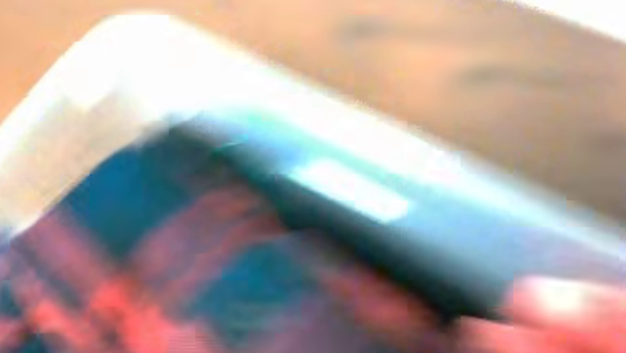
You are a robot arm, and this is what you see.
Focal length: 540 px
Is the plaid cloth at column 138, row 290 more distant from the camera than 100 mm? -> yes
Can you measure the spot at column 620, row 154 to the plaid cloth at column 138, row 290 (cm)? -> approx. 32.9 cm
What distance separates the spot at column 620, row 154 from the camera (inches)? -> approx. 14.5 in
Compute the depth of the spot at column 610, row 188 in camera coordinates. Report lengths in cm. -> approx. 35.6 cm
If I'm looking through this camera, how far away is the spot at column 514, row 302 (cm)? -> approx. 21.7 cm
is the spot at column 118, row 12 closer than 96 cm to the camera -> yes
